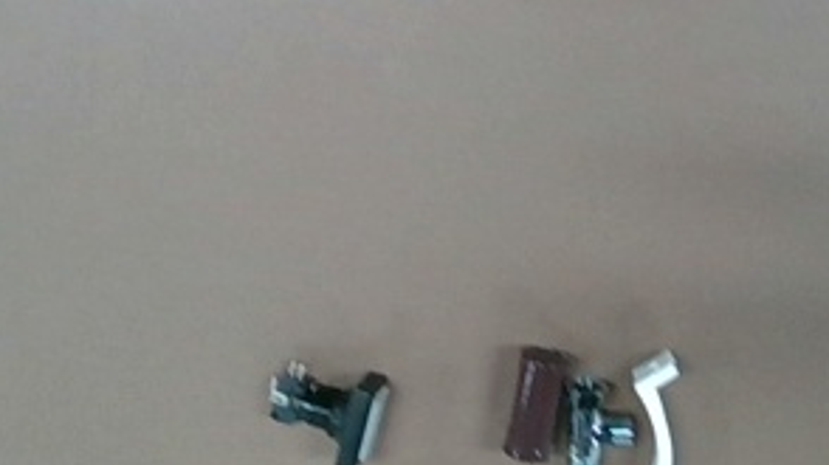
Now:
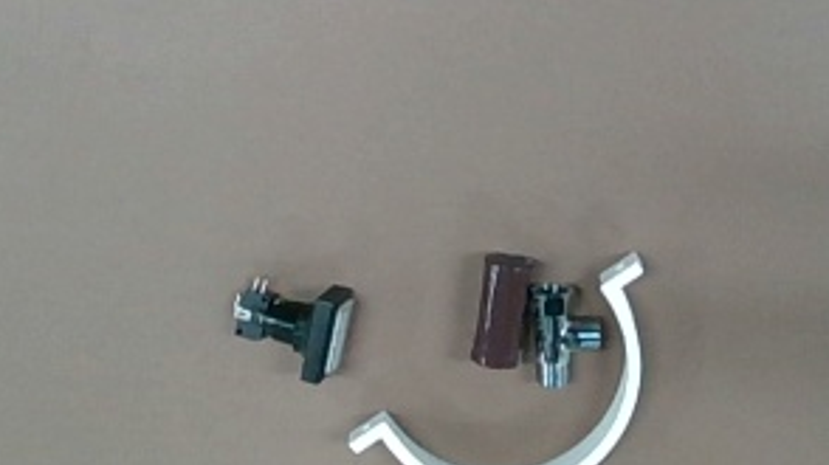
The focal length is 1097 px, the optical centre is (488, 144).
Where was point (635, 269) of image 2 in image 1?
[669, 369]
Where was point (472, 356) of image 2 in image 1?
[504, 448]
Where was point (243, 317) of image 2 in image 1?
[280, 401]
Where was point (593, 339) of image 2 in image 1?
[625, 434]
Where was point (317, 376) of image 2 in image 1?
[350, 463]
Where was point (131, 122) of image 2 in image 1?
[174, 205]
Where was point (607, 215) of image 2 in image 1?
[643, 313]
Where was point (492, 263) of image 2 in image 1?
[528, 358]
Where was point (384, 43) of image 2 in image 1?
[429, 136]
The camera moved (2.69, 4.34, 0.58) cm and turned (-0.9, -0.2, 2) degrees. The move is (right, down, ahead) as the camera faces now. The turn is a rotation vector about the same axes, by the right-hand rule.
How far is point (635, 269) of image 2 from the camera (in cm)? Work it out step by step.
Match in image 1: (669, 369)
Lens distortion: small
Corrected for the turn = (669, 369) rotated by (0.9, 0.2, -2) degrees = (680, 345)
Shift in y = 345 - 269 = 76 px
Pixels from centre = 345 - 144 = 201 px
Depth = (focal length * move down - pixels from centre * move ahead) / shift = (1097 * 4.34 - 201 * 0.58) / 76 = (4760.98 - 116.58) / 76 = 4644.4 / 76 = 61.1 cm
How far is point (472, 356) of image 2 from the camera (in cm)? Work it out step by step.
Match in image 1: (504, 448)
Lens distortion: small
Corrected for the turn = (504, 448) rotated by (0.9, 0.2, -2) degrees = (518, 429)
Shift in y = 429 - 356 = 73 px
Pixels from centre = 429 - 144 = 285 px
Depth = (focal length * move down - pixels from centre * move ahead) / shift = (1097 * 4.34 - 285 * 0.58) / 73 = (4760.98 - 165.3) / 73 = 4595.68 / 73 = 63.0 cm
